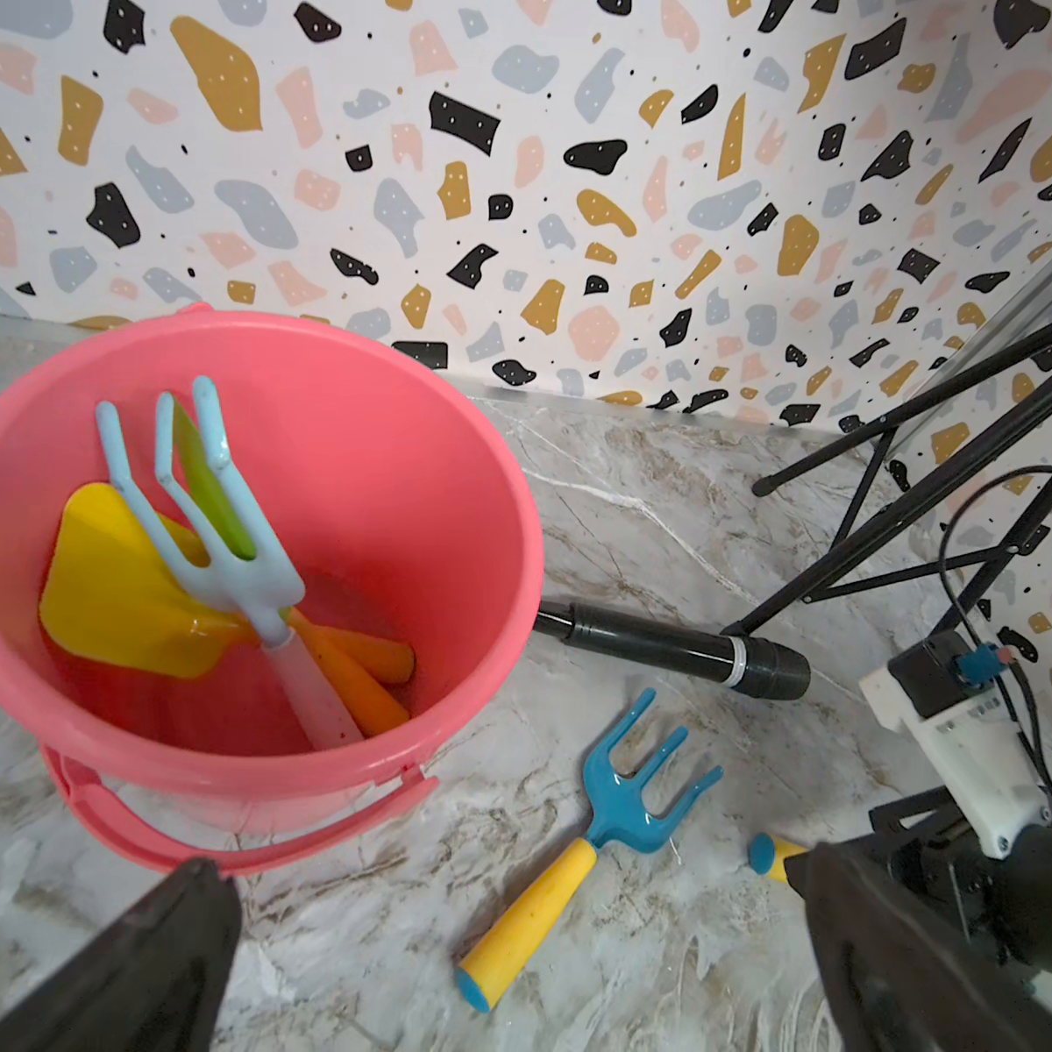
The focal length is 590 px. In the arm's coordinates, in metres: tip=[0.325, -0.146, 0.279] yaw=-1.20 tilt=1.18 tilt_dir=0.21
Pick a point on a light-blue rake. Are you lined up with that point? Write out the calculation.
Light-blue rake: at (256, 583)
Where the gripper would land if lowered straight down: (335, 999)
Offset right in the image ≈ -0.074 m
Offset up in the image ≈ 0.136 m
Image right, in the arm's axes = (cos(yaw), sin(yaw)) = (cos(-1.20), sin(-1.20)) = (0.362, -0.932)
Image up, in the arm's axes = (-sin(yaw), cos(yaw)) = (0.932, 0.362)
Move = offset right × image right + offset up × image up = -0.074 × (0.362, -0.932) + 0.136 × (0.932, 0.362) = (0.100, 0.118) m
New position = tip + move = (0.325, -0.146) + (0.100, 0.118) = (0.425, -0.028) m
Distance to move = √(0.100² + 0.118²) = 0.155 m
Lined up (within 0.02 m)? 0.155 ≥ 0.02, so no
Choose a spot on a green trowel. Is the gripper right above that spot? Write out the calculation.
Green trowel: at (213, 492)
Where the gripper would land if lowered straight down: (335, 999)
Offset right in the image ≈ -0.095 m
Offset up in the image ≈ 0.152 m
Image right, in the arm's axes = (cos(yaw), sin(yaw)) = (cos(-1.20), sin(-1.20)) = (0.362, -0.932)
Image up, in the arm's axes = (-sin(yaw), cos(yaw)) = (0.932, 0.362)
Move = offset right × image right + offset up × image up = -0.095 × (0.362, -0.932) + 0.152 × (0.932, 0.362) = (0.107, 0.144) m
New position = tip + move = (0.325, -0.146) + (0.107, 0.144) = (0.432, -0.002) m
Distance to move = √(0.107² + 0.144²) = 0.179 m
Lined up (within 0.02 m)? 0.179 ≥ 0.02, so no
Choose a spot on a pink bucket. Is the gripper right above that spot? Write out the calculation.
Pink bucket: at (509, 508)
Where the gripper would land if lowered straight down: (335, 999)
Offset right in the image ≈ 0.029 m
Offset up in the image ≈ 0.162 m
Image right, in the arm's axes = (cos(yaw), sin(yaw)) = (cos(-1.20), sin(-1.20)) = (0.362, -0.932)
Image up, in the arm's axes = (-sin(yaw), cos(yaw)) = (0.932, 0.362)
Move = offset right × image right + offset up × image up = 0.029 × (0.362, -0.932) + 0.162 × (0.932, 0.362) = (0.161, 0.032) m
New position = tip + move = (0.325, -0.146) + (0.161, 0.032) = (0.486, -0.114) m
Distance to move = √(0.161² + 0.032²) = 0.164 m
Lined up (within 0.02 m)? 0.164 ≥ 0.02, so no
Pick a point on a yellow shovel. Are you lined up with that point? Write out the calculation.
Yellow shovel: at (111, 593)
Where the gripper would land if lowered straight down: (335, 999)
Offset right in the image ≈ -0.128 m
Offset up in the image ≈ 0.123 m
Image right, in the arm's axes = (cos(yaw), sin(yaw)) = (cos(-1.20), sin(-1.20)) = (0.362, -0.932)
Image up, in the arm's axes = (-sin(yaw), cos(yaw)) = (0.932, 0.362)
Move = offset right × image right + offset up × image up = -0.128 × (0.362, -0.932) + 0.123 × (0.932, 0.362) = (0.068, 0.164) m
New position = tip + move = (0.325, -0.146) + (0.068, 0.164) = (0.393, 0.018) m
Distance to move = √(0.068² + 0.164²) = 0.178 m
Lined up (within 0.02 m)? 0.178 ≥ 0.02, so no
